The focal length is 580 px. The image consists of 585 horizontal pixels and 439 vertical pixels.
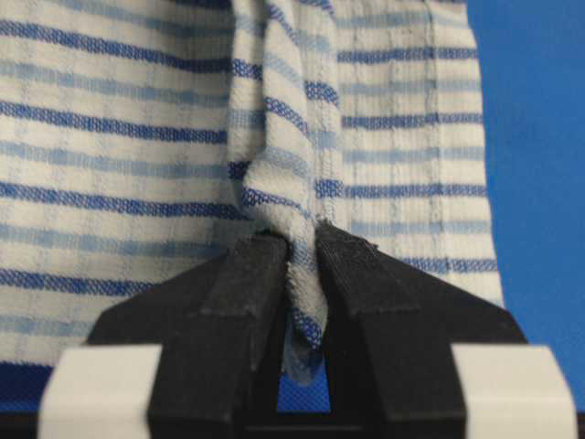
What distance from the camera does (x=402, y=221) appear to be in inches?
7.23

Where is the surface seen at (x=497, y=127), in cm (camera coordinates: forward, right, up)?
(22.9, 8.5, 3.5)

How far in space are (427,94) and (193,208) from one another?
85mm

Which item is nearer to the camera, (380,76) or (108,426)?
(108,426)

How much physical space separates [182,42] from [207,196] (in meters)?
0.053

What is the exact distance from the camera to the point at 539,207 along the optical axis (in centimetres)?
22.2

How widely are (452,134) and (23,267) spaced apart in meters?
0.142

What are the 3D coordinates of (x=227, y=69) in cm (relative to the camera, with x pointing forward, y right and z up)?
(19.2, -1.8, 4.8)

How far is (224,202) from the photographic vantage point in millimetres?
184

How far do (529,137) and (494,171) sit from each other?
0.073ft

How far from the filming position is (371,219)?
18.3 cm

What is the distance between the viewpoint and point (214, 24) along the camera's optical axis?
192 mm

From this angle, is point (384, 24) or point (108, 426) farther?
point (384, 24)

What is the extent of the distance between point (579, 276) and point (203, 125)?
148mm

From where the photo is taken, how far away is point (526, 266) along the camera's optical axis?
215 millimetres

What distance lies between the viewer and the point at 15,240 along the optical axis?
0.586 feet

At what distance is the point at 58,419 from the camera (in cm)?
6.8

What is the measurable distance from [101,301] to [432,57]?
0.433 feet

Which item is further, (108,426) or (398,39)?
(398,39)

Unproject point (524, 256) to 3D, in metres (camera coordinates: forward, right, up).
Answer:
(0.216, 0.090, -0.015)

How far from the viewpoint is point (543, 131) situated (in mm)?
231
